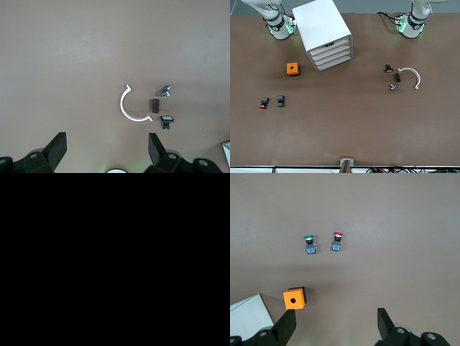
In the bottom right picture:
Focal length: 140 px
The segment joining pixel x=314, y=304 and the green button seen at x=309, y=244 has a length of 0.279 meters.
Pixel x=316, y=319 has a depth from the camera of 0.657 meters.
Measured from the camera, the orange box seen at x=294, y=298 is 0.577 meters away.
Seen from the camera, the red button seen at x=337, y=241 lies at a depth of 0.592 meters.
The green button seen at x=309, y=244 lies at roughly 0.596 meters from the camera.
